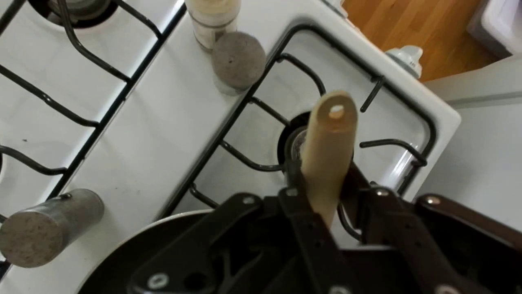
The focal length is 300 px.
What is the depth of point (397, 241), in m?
0.091
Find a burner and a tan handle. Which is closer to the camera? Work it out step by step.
Burner: at (86, 19), depth: about 32.7 cm
Tan handle: at (332, 123), depth: about 13.0 cm
Compare the depths: 13.0 < 32.7
Answer: tan handle
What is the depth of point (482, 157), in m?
0.436
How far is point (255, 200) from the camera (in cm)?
12.2
